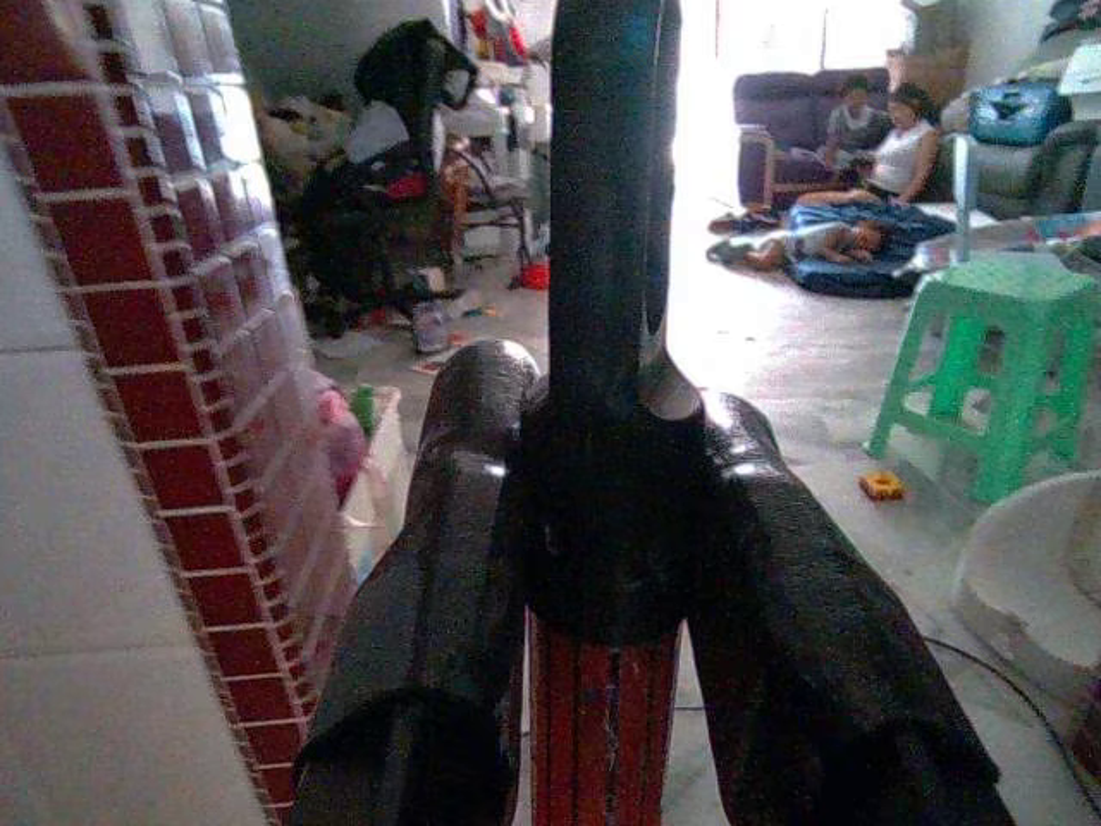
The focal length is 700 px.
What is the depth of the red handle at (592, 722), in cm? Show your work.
Physical size ≈ 1.9 cm
Opposite edges: (532, 722), (670, 722)
Size in the image = 670 − 532 = 138 px
Depth = focal length × physical size ÷ size in the image = 700 × 1.9 ÷ 138 = 9.6 cm
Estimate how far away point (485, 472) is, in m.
0.076
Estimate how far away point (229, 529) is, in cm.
46.2
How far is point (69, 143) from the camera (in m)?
0.352
